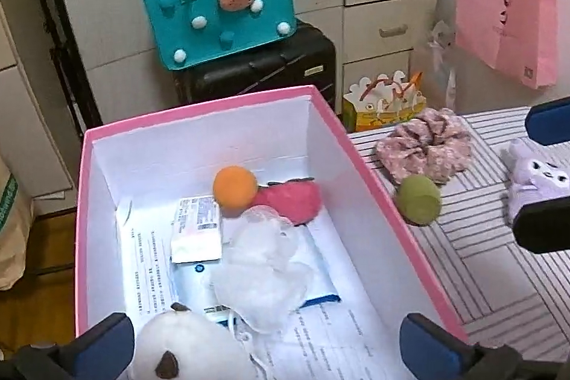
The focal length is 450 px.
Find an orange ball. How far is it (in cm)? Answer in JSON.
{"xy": [235, 187], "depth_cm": 39.0}
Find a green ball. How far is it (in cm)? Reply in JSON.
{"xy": [419, 199], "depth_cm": 39.2}
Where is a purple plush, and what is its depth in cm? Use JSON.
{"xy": [541, 180], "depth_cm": 39.3}
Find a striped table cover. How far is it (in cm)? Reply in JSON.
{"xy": [529, 288], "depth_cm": 34.9}
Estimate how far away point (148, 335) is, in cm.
26.9
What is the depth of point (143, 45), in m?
0.992
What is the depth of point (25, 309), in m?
1.125
